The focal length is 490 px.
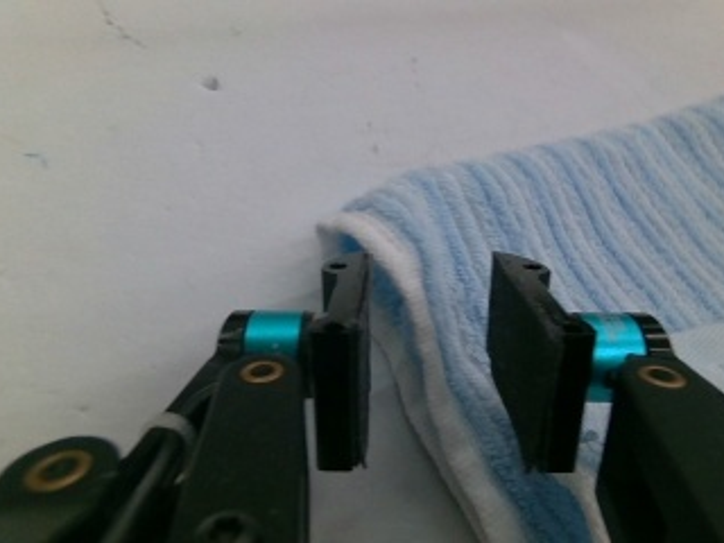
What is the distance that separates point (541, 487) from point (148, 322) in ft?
0.297

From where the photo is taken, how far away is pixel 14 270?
115mm

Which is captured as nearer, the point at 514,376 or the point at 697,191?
the point at 514,376

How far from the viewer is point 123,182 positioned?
0.446 feet

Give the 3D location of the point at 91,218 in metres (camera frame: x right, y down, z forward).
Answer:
(-0.069, -0.014, 0.127)

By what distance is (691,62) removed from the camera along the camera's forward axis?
0.888 ft

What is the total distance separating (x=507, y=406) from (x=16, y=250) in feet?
0.378

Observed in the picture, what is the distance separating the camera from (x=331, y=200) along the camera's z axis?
149 mm

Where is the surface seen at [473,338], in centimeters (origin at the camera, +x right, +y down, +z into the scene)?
(2.6, 1.5, 11.1)

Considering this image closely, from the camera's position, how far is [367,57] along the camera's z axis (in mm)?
198

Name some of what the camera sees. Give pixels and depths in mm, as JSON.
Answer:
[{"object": "towel", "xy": [636, 204], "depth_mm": 179}]

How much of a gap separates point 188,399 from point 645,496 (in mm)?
63

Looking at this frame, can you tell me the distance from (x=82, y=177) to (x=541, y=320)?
0.123 m

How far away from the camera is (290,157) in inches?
6.13

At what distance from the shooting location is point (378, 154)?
16.6cm

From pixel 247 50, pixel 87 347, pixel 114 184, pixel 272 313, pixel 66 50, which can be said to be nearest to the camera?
pixel 272 313

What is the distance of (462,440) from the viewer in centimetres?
9.2

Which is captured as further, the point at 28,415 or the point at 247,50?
the point at 247,50
